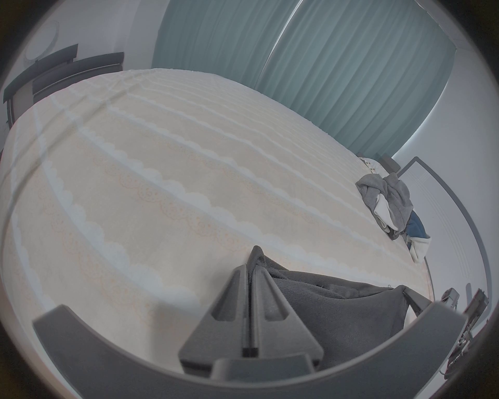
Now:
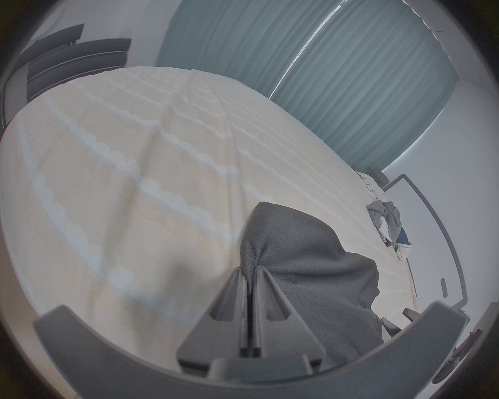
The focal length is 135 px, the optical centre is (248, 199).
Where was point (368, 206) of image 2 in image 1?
[358, 181]
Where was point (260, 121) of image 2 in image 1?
[183, 89]
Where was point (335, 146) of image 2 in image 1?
[334, 131]
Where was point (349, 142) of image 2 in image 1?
[349, 125]
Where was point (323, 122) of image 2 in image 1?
[316, 106]
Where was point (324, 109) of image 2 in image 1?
[314, 91]
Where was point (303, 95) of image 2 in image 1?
[290, 80]
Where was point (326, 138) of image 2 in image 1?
[321, 123]
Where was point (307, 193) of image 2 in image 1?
[161, 128]
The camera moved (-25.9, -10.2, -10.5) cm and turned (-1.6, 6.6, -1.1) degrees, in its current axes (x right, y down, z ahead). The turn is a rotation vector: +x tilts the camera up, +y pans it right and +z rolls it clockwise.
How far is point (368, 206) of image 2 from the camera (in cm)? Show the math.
Match in image 1: (358, 181)
Lens distortion: too large to triangulate
Estimated depth ≈ 52.8 cm
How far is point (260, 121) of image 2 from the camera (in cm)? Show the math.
Match in image 1: (183, 89)
Lens distortion: too large to triangulate
Estimated depth ≈ 38.3 cm
